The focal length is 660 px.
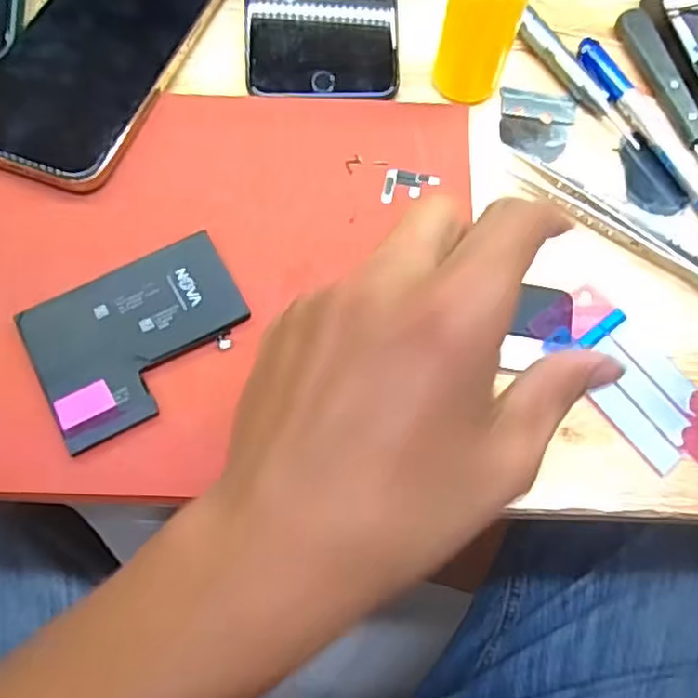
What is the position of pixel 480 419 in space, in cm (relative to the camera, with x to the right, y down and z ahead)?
(3.3, 1.8, 16.9)

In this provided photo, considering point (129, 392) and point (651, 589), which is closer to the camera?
point (129, 392)

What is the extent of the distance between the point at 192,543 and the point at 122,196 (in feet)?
0.605

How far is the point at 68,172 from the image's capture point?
0.964 ft

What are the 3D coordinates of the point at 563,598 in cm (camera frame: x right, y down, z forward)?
(14.2, 16.5, 44.7)

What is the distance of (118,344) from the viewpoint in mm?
273

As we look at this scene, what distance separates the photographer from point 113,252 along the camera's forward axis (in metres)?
0.288

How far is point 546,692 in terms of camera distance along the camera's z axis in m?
0.415

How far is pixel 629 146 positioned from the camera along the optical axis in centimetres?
33.2

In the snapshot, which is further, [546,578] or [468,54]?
[546,578]

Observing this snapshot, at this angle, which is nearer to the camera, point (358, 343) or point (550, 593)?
point (358, 343)

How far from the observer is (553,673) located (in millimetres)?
422

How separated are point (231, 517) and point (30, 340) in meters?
0.148

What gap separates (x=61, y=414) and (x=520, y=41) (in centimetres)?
29.1

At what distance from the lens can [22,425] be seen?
0.261m

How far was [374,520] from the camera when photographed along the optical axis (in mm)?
164

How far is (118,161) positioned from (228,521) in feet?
0.652

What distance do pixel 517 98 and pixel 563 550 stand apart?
0.299 m

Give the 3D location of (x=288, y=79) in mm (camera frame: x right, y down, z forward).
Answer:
(-30, -134, 326)

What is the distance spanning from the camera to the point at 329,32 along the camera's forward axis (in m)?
0.328

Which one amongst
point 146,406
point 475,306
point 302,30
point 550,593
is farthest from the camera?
point 550,593

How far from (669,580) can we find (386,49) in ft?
1.153

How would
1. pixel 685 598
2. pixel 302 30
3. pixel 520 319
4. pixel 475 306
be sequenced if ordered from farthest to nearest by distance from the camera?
pixel 685 598, pixel 302 30, pixel 520 319, pixel 475 306
